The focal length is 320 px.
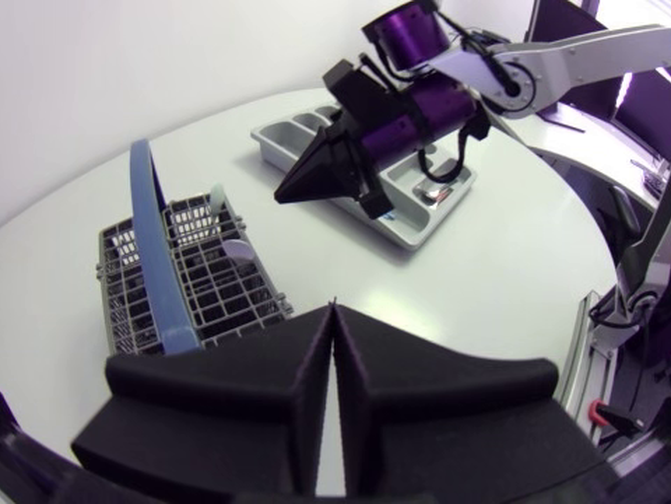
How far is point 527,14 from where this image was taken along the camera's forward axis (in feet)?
3.888

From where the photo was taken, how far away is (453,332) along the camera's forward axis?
37.9 cm

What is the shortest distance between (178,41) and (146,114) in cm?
17.4

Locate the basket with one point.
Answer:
[179, 273]

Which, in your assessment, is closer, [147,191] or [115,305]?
[147,191]

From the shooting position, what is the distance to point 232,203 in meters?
0.488

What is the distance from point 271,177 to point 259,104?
13.14 inches

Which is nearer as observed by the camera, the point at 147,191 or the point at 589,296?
the point at 147,191

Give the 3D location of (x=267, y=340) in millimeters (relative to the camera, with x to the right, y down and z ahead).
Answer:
(-15, 20, 69)

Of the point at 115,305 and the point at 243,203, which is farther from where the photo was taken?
the point at 243,203

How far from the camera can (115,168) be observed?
1.690 ft

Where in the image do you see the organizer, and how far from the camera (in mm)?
(380, 230), 470 mm

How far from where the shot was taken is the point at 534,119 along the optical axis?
3.350 feet

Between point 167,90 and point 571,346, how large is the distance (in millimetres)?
901

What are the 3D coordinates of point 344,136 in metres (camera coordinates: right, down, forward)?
(0.008, -0.100, 0.263)

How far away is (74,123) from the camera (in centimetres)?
42.7

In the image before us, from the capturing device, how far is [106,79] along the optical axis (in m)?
0.430

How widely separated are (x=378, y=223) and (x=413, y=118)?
0.730 feet

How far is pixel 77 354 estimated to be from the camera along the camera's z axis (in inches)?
11.09
